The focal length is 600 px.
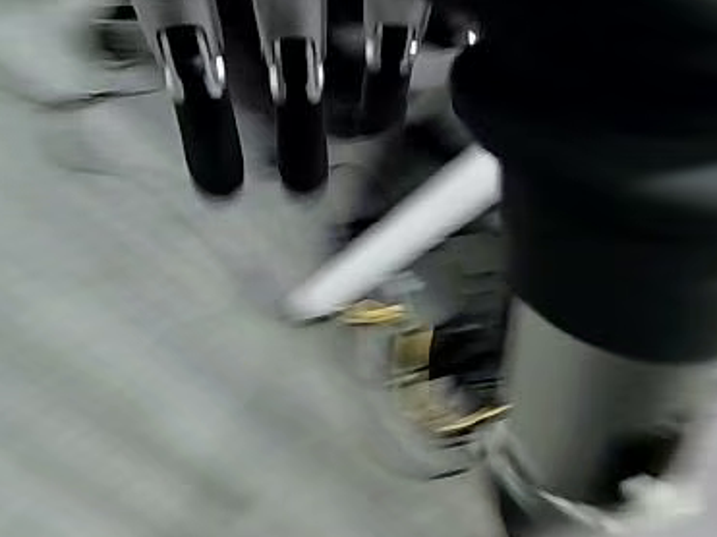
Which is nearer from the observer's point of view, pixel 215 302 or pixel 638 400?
pixel 638 400

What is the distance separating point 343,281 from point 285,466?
0.847 ft

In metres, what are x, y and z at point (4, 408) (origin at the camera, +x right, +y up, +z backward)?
(-0.346, -0.136, -0.614)

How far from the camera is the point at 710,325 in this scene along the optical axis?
0.090 m

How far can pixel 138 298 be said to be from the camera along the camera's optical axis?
75.3 centimetres

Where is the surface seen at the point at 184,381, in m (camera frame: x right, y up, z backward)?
(-0.209, -0.135, -0.744)

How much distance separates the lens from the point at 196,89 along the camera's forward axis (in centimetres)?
16.0

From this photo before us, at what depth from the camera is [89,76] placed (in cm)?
86.7

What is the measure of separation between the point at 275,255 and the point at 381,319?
0.206 m

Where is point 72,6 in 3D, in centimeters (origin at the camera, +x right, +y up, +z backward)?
(-42.8, 39.4, -90.8)

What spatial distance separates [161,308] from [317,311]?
8.97 inches

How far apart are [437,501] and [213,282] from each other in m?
0.453

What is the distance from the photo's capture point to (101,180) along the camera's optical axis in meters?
0.796

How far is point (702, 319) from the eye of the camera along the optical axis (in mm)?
88

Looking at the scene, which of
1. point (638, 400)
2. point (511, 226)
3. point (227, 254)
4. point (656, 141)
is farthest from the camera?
point (227, 254)

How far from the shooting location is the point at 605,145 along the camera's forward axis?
0.070 m

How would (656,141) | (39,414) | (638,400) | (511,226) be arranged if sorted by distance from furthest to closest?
(39,414) → (638,400) → (511,226) → (656,141)

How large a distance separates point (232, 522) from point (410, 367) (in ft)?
1.233

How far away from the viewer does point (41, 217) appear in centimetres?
72.3

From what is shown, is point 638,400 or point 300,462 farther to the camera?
point 300,462

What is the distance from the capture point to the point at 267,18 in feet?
0.380

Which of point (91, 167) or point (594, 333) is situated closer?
point (594, 333)

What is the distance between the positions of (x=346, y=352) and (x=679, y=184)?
86.7 cm
